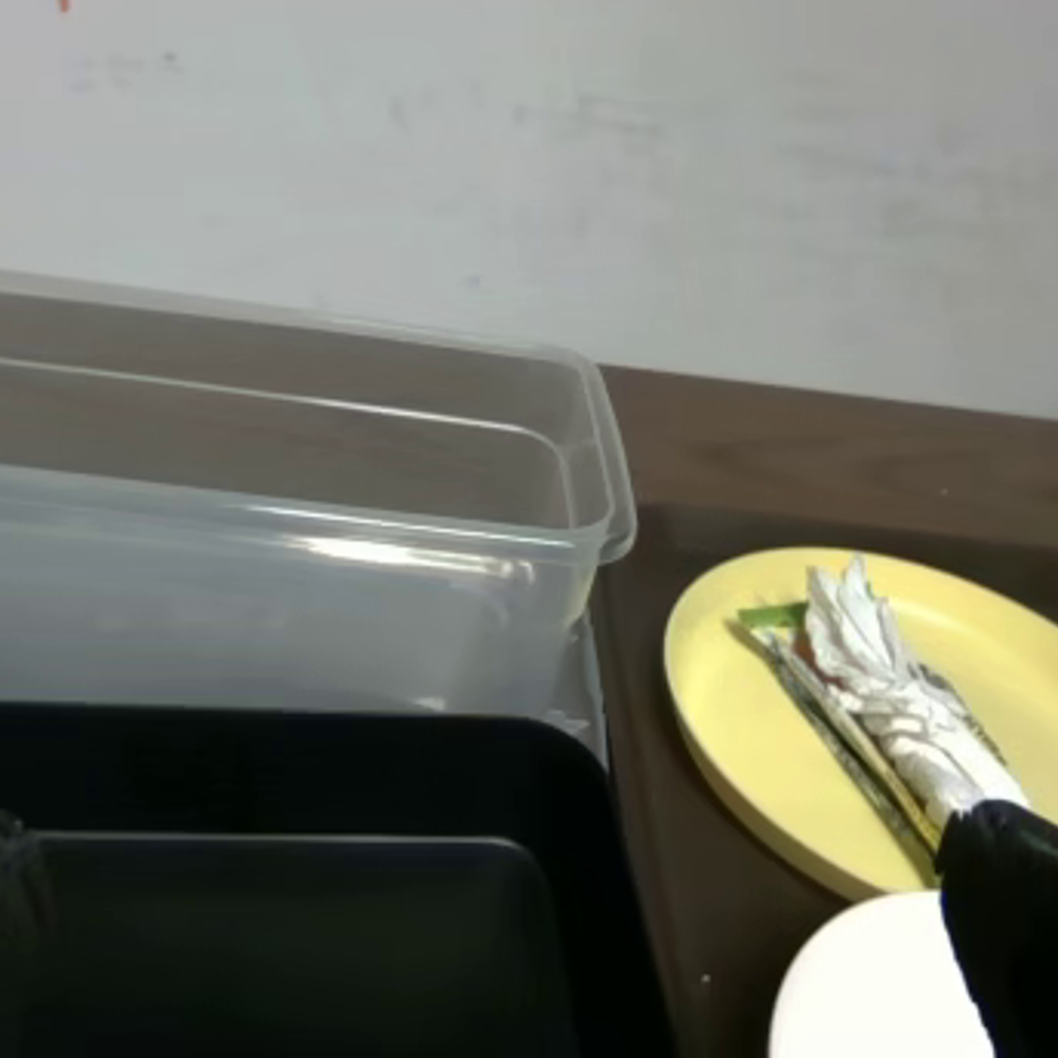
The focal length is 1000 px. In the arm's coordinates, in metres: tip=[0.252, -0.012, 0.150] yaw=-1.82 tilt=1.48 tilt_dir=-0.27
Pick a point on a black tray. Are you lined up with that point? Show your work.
Black tray: at (339, 878)
Where the gripper would land if lowered vertically: below the picture
Offset right in the picture ~ -0.015 m
Offset up in the picture ~ 0.120 m
Picture right, in the arm's axes = (cos(yaw), sin(yaw)) = (cos(-1.82), sin(-1.82)) = (-0.247, -0.969)
Picture up, in the arm's axes = (-sin(yaw), cos(yaw)) = (0.969, -0.247)
Move = offset right * picture right + offset up * picture up = -0.015 * (-0.247, -0.969) + 0.120 * (0.969, -0.247) = (0.120, -0.015) m
Target = tip + move = (0.252, -0.012) + (0.120, -0.015) = (0.372, -0.027) m
Length of the move = sqrt(0.120**2 + (-0.015)**2) = 0.121 m
Lined up (within 0.02 m)? 0.121 >= 0.02, so no
